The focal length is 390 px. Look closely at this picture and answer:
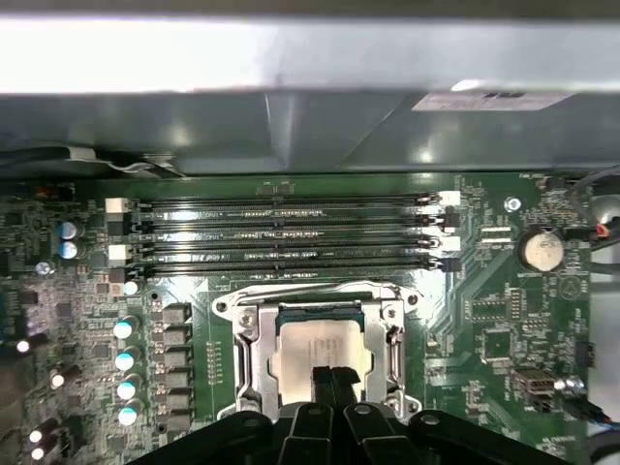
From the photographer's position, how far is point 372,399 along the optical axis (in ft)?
0.608

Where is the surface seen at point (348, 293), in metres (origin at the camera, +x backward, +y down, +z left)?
(-0.188, 0.027, -0.020)

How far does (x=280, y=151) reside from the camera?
144 millimetres

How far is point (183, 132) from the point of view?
11.8 centimetres

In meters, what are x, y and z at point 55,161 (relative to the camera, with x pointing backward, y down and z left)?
(-0.142, -0.028, 0.094)

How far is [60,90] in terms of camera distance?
36mm

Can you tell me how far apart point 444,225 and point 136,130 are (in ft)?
0.434

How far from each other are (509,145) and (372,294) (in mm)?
90

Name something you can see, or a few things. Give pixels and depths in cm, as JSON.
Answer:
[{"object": "cpu cover", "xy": [250, 344], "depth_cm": 18.3}]

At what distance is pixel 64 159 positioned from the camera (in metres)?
0.132

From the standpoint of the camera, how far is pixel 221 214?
18.3 cm

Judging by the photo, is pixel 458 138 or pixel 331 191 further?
pixel 331 191

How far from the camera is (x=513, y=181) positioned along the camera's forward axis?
7.58 inches

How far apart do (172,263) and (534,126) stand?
0.154 meters

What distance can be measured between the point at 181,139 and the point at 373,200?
0.312ft

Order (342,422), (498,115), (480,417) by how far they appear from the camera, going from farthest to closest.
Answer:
(480,417), (342,422), (498,115)

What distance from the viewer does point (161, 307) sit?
0.604ft

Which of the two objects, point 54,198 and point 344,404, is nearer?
point 344,404
